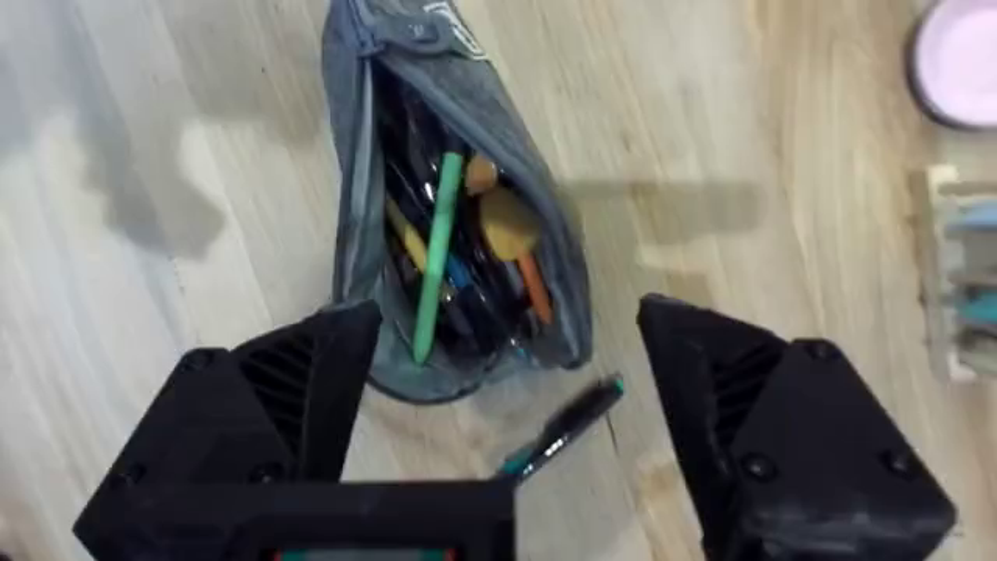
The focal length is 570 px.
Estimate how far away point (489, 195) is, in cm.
31.1
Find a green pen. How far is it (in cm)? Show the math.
Position in the image: (452, 169)
Opposite edges: (418, 362), (455, 147)
Size in pixels = sqrt((455 - 418)^2 + (362 - 147)^2) = 218 px
Real size: about 11.4 cm
Depth = focal length * real size / size in pixels = 570 * 11.4 / 218 = 29.8 cm
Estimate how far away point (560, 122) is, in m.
0.332
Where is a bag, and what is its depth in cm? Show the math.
Position in the image: (402, 53)
Opposite edges: (341, 203), (554, 194)
Size in pixels = sqrt((554 - 341)^2 + (203 - 194)^2) = 213 px
Real size: about 9.6 cm
Depth = focal length * real size / size in pixels = 570 * 9.6 / 213 = 25.7 cm
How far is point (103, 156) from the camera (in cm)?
34.3
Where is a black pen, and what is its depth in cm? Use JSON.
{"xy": [583, 412], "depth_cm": 34.6}
